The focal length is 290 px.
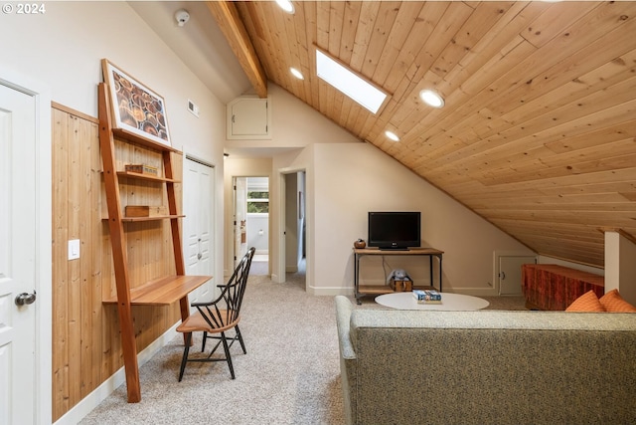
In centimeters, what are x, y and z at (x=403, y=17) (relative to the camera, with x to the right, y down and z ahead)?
(50, -114, 171)

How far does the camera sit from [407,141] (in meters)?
3.47

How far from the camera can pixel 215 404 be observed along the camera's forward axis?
201cm

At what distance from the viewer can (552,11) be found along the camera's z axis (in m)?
1.18

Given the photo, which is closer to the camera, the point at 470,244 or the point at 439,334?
the point at 439,334

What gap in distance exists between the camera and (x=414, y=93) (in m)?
2.37

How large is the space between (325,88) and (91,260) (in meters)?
2.91

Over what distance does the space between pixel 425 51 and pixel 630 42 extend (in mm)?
970

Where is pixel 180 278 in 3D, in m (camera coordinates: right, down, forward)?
(-1.31, 0.63, 2.79)

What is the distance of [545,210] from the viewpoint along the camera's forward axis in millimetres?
2887

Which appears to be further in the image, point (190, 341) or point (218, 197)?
point (218, 197)

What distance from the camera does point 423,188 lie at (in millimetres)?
4648

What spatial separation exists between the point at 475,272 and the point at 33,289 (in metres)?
5.07

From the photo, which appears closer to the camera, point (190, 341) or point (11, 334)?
point (11, 334)

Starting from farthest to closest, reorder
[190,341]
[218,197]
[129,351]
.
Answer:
[218,197]
[190,341]
[129,351]

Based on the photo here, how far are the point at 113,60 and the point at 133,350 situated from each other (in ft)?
7.06

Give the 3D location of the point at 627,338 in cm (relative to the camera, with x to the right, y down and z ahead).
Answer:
(129, 52, 122)

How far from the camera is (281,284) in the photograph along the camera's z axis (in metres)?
5.29

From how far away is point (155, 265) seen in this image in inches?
109

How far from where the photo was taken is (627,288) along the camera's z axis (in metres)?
2.39

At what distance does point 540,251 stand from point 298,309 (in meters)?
3.66

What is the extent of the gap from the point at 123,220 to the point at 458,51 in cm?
243

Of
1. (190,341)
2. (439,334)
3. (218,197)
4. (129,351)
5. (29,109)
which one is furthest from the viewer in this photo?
(218,197)
